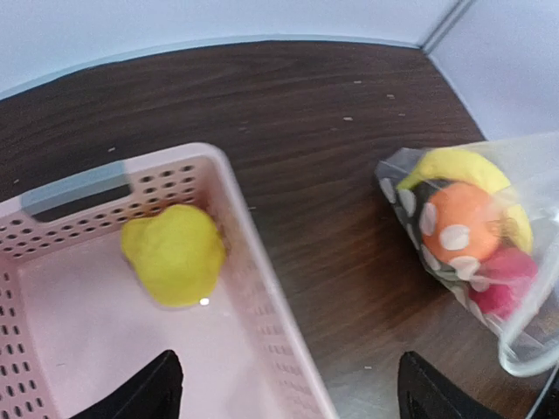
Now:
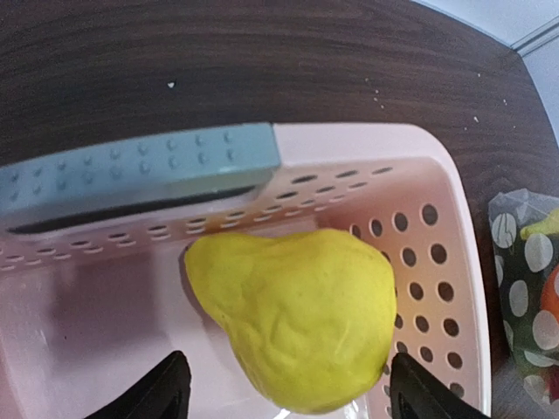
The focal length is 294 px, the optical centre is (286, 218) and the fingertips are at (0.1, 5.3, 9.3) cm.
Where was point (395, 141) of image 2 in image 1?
[182, 152]
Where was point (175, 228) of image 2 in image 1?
[110, 217]
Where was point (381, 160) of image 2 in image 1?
[175, 162]
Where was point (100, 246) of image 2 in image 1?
[78, 232]
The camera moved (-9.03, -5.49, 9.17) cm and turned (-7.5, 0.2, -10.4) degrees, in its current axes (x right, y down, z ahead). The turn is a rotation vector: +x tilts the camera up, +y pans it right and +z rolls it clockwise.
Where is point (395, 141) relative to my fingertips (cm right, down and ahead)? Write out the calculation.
Same point in image 1: (182, 152)
Lens distortion: too large to triangulate
Estimated depth ≈ 8.1 cm
Right of the camera ≈ 3.2 cm
Down from the camera ≈ -2.3 cm
Offset = (right, down, depth) − fingertips = (3.2, -2.3, 8.1) − (0.1, 5.3, 9.3) = (3.1, -7.6, -1.2) cm
Would closing now pinch that exact spot? no
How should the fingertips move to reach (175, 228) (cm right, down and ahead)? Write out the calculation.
Same point in image 1: (110, 217)
Lens distortion: too large to triangulate
Estimated depth ≈ 10.3 cm
Right of the camera ≈ -4.1 cm
Down from the camera ≈ 0.4 cm
Offset = (right, down, depth) − fingertips = (-4.1, 0.4, 10.3) − (0.1, 5.3, 9.3) = (-4.2, -4.9, 1.0) cm
Would closing now pinch that exact spot? no
